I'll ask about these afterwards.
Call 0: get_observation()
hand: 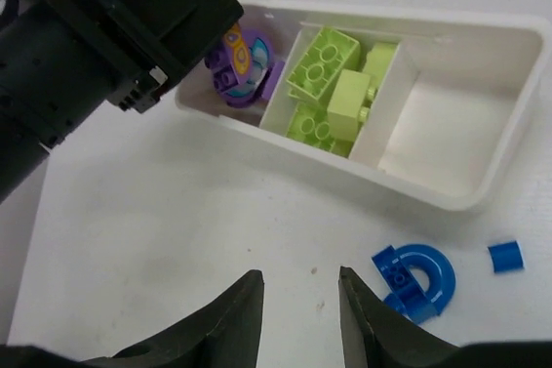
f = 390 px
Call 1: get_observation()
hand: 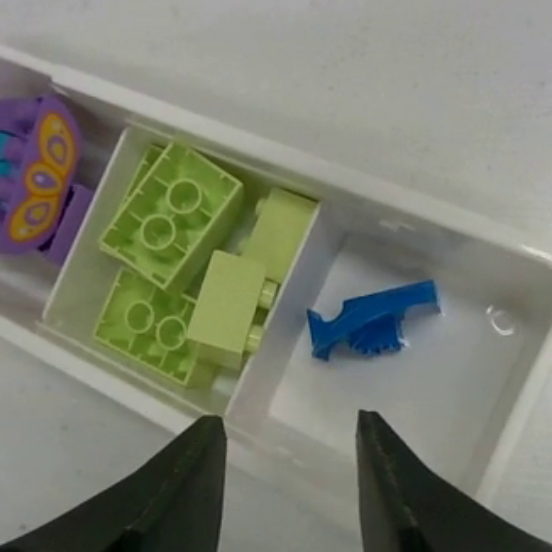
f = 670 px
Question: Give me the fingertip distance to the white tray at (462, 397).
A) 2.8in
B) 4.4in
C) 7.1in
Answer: B

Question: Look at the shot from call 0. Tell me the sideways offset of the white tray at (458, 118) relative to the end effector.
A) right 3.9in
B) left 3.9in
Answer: A

